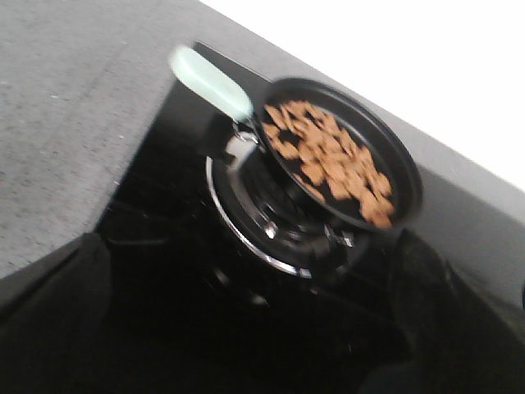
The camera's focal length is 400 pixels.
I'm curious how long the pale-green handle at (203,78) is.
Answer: Approximately 6.8 centimeters.
